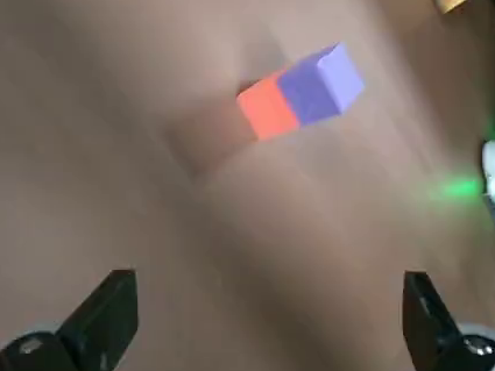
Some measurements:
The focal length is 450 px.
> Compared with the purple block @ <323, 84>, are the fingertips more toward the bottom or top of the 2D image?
bottom
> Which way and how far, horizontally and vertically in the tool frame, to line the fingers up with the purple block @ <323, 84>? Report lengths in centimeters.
right: 2.8; up: 6.0
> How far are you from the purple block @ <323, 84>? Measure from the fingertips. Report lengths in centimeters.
31.9
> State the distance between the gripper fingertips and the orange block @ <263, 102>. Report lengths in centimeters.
36.7
